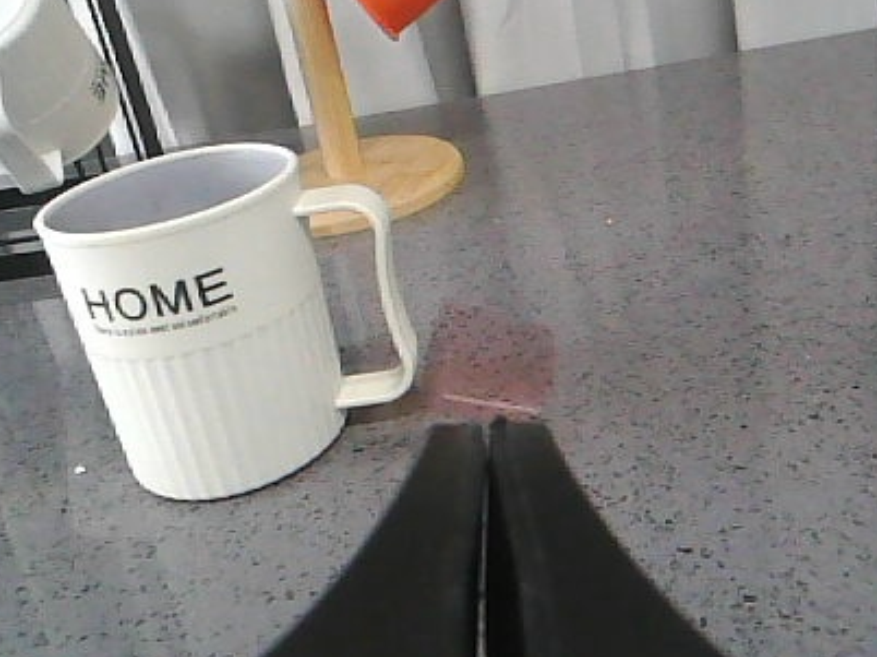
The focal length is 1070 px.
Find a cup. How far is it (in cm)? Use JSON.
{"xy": [210, 317], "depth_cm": 32.3}
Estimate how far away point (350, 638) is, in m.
0.073
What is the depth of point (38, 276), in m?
0.578
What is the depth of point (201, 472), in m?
0.344
